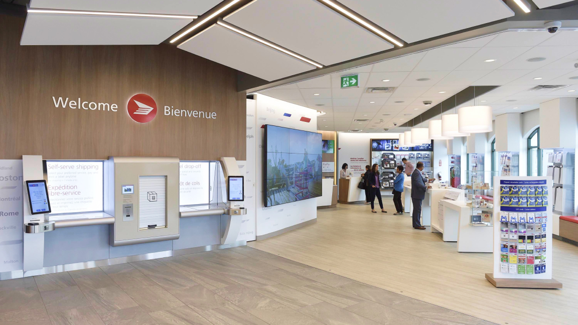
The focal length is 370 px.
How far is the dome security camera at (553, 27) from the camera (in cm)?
360.9
